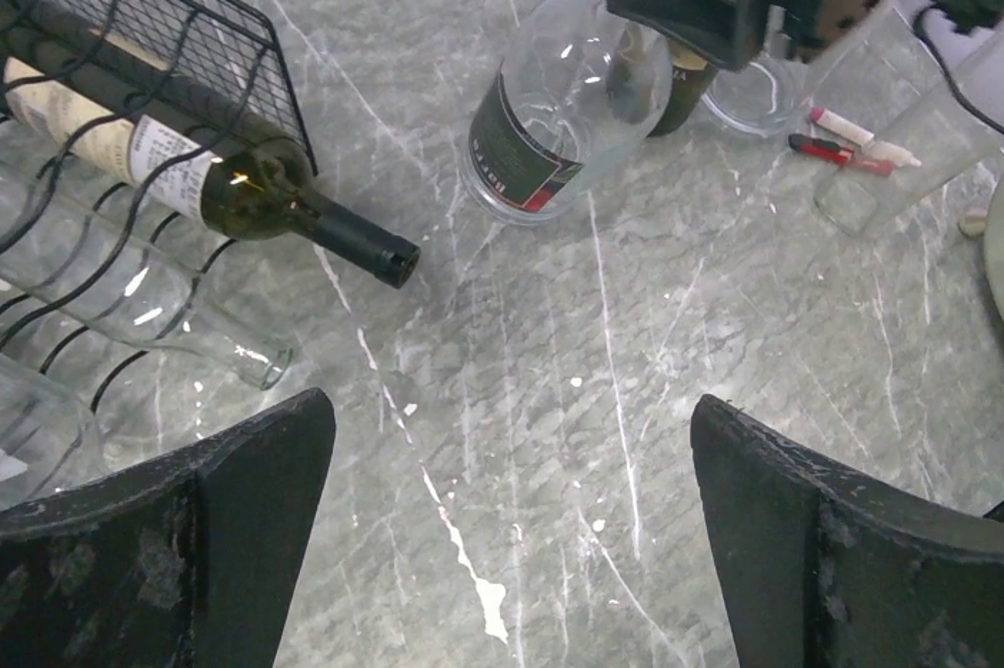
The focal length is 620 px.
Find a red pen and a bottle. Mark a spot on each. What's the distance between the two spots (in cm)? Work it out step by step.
Red pen: pixel (816, 147), depth ~ 51.9 cm
Bottle: pixel (573, 104), depth ~ 32.8 cm
Difference across the image ~ 22.0 cm
Depth difference = 51.9 - 32.8 = 19.1 cm
Distance = sqrt(difference across the image**2 + depth difference**2) = sqrt(22.0**2 + 19.1**2) = 29.1 cm
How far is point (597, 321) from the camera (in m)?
0.440
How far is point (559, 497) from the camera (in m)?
0.397
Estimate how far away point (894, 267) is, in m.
0.507
